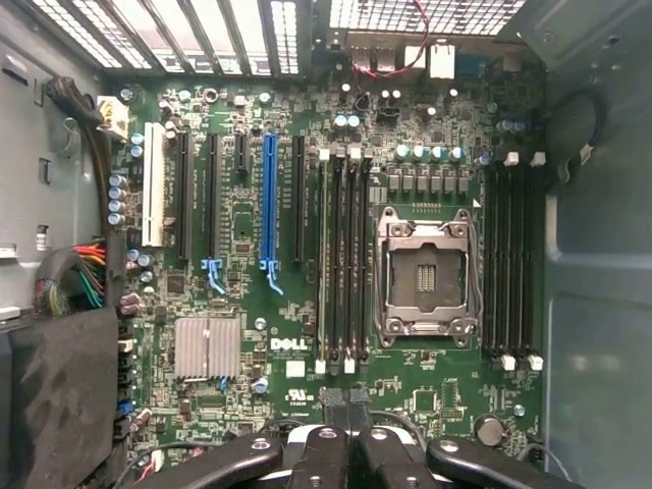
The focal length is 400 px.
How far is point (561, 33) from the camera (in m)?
0.229
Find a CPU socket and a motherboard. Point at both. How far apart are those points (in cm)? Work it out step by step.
CPU socket: pixel (424, 272), depth ≈ 29.8 cm
Motherboard: pixel (324, 233), depth ≈ 29.4 cm
Offset across the image ≈ 7.9 cm
Depth offset = 29.8 - 29.4 = 0.4 cm
Total distance = sqrt(offset across the image^2 + depth offset^2) = sqrt(7.9^2 + 0.4^2) = 7.9 cm
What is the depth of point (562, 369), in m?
0.281
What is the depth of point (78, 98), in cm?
24.0
